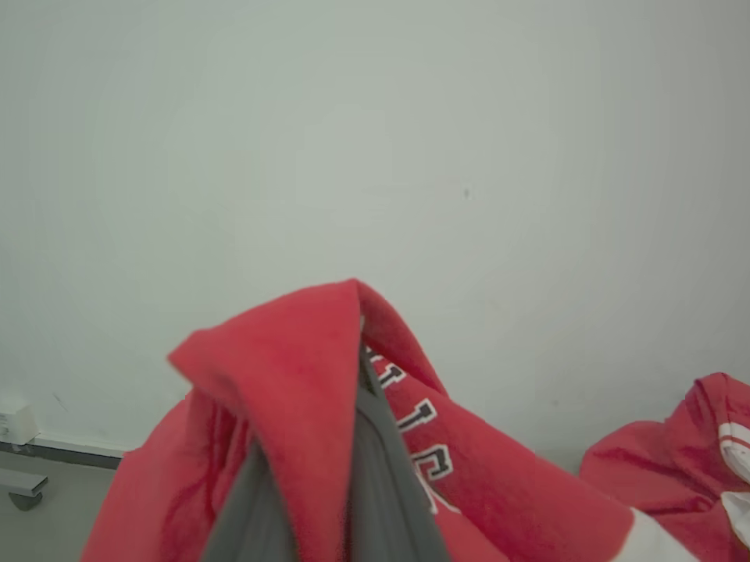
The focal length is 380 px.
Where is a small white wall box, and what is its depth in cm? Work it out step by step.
Location: (13, 422)
Opposite edges: (7, 403), (21, 444)
Span in pixels = √((21 − 7)² + (444 − 403)²) = 43 px
Real span ≈ 10.4 cm
Distance = focal length × real span / span in pixels = 380 × 10.4 / 43 = 91.9 cm
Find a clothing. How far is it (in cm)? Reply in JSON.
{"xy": [722, 471], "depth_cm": 25.2}
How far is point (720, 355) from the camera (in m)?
0.530
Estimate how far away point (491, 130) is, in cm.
50.5
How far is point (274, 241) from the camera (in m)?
0.628
